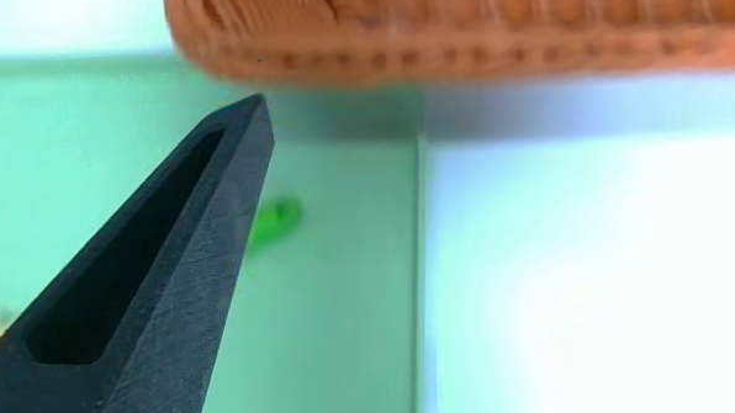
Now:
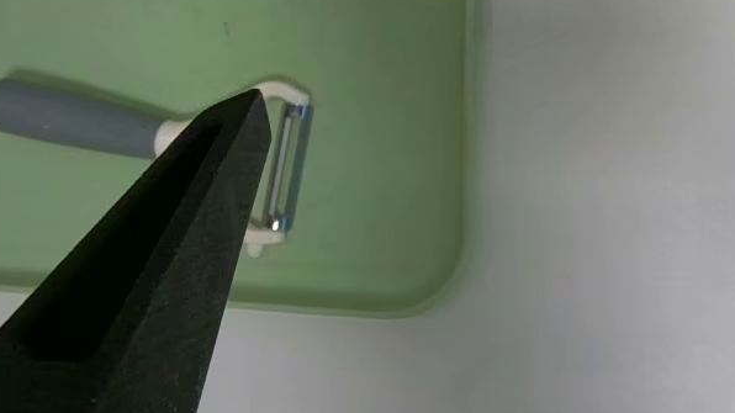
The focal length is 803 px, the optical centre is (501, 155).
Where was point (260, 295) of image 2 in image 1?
out of view
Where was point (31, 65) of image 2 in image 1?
out of view
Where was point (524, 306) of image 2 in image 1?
out of view
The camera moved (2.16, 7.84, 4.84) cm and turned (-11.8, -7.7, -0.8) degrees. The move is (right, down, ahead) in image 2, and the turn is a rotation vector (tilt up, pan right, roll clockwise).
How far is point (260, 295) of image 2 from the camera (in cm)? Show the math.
Same point in image 1: out of view, so can't triangulate
Depth ≈ 33.3 cm
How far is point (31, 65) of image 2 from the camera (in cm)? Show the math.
Same point in image 1: out of view, so can't triangulate
Depth ≈ 35.2 cm
